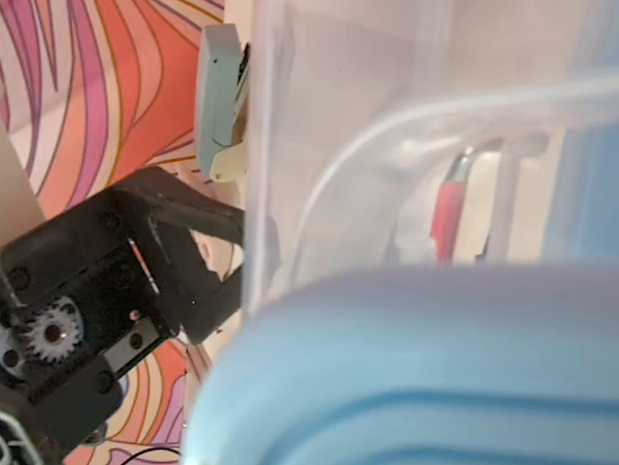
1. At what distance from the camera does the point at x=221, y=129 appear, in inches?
roughly 20.9 inches
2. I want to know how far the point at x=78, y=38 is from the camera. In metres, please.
roughly 0.654 metres
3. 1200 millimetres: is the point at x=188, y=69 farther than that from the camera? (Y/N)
N
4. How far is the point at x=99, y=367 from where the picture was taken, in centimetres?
roughly 20.9 centimetres
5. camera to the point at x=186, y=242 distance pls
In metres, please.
roughly 0.225 metres
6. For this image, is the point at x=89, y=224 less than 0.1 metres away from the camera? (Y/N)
N
